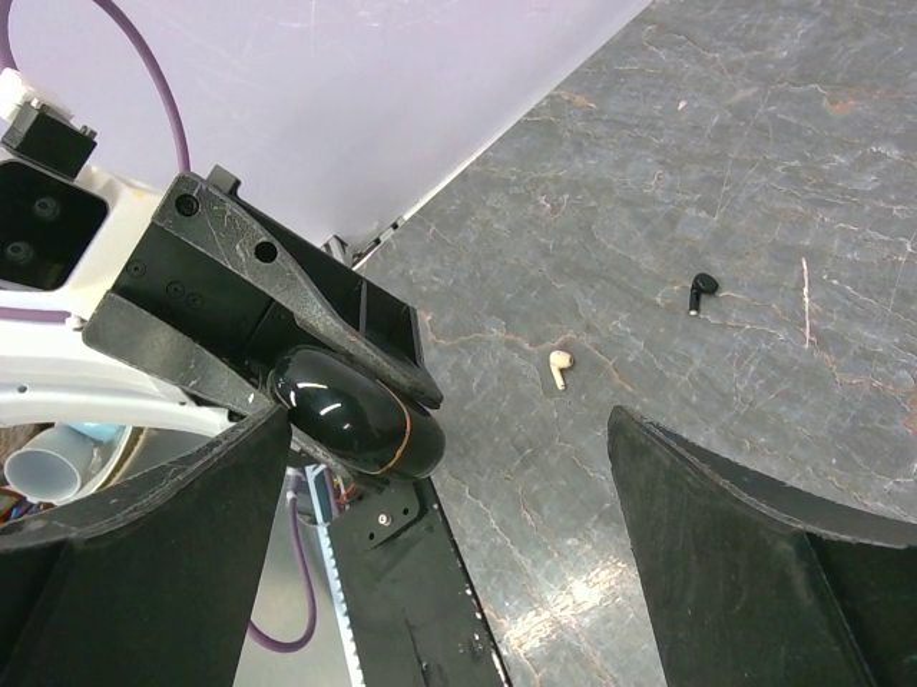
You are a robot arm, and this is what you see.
Input: In the camera view, which way is the cream-white earbud near <559, 361> from the black earbud near <705, 285>: left or right?
A: left B: right
Output: A: left
Input: Would the fingertips go beyond being level with the cream-white earbud near <559, 361> if the gripper moved 10 cm the way it points?
A: Yes B: No
Output: B: No
